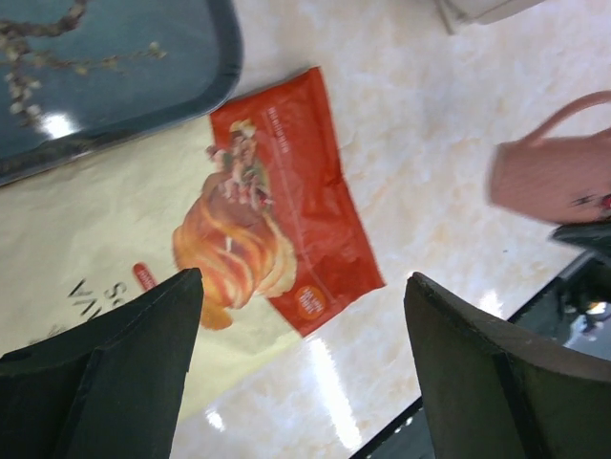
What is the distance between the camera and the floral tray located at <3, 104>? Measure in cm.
21.8
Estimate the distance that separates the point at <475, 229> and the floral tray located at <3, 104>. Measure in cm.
44.9
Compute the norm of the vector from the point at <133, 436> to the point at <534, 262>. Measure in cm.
58.9
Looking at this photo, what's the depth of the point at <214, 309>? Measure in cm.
28.3
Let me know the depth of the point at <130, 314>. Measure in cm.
10.0
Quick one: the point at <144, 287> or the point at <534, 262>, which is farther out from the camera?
point at <534, 262>
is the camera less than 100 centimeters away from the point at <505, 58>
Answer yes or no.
Yes
